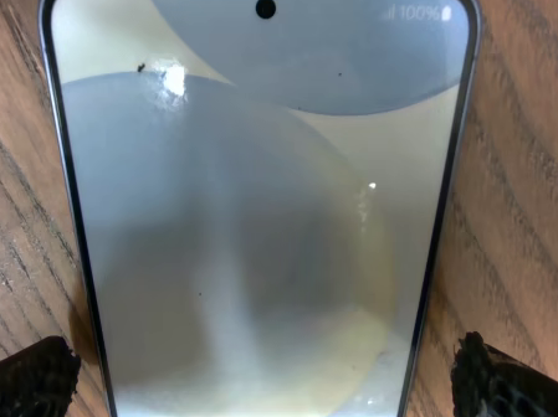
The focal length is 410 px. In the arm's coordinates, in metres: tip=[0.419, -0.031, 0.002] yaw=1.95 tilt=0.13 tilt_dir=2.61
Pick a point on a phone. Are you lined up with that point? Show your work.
Phone: at (261, 111)
Where the gripper would land: (265, 359)
Offset right in the picture: about -0.001 m
Offset up in the picture: about 0.057 m
Picture right, in the arm's axes = (cos(yaw), sin(yaw)) = (cos(1.95), sin(1.95)) = (-0.370, 0.929)
Picture up, in the arm's axes = (-sin(yaw), cos(yaw)) = (-0.929, -0.370)
Move = offset right * picture right + offset up * picture up = -0.001 * (-0.370, 0.929) + 0.057 * (-0.929, -0.370) = (-0.053, -0.022) m
New position = tip + move = (0.419, -0.031) + (-0.053, -0.022) = (0.366, -0.053) m
Length of the move = sqrt((-0.053)^2 + (-0.022)^2) = 0.057 m
Lined up (within 0.02 m)? 0.057 >= 0.02, so no
